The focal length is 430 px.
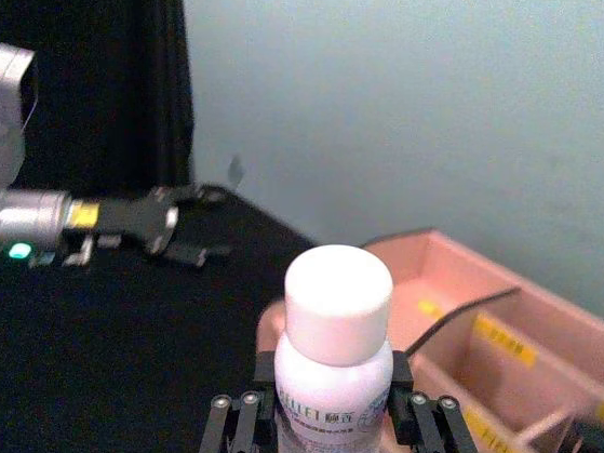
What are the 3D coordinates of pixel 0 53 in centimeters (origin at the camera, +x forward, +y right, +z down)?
(29.5, -20.6, -11.8)

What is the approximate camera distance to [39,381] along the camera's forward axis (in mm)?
392

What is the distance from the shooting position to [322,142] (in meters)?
0.648

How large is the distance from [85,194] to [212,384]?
2.268 feet

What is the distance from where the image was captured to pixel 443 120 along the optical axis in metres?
0.468

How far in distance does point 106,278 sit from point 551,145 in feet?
1.761

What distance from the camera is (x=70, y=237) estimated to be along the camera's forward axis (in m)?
0.385

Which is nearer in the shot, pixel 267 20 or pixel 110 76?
pixel 267 20

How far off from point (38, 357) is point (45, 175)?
57.3cm

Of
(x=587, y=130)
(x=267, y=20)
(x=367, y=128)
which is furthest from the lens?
(x=267, y=20)

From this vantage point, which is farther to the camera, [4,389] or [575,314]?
[4,389]

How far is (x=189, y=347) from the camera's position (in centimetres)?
44.8

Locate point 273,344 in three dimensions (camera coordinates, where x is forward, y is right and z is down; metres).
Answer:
(0.366, -0.024, 0.102)

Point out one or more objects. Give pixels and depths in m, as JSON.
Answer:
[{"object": "facial cleanser", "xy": [335, 340], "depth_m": 0.118}]

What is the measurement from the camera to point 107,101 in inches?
35.59

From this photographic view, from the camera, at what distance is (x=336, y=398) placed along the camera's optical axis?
12.4 centimetres

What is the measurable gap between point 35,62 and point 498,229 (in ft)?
1.430

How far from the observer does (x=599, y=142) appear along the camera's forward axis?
34.8cm
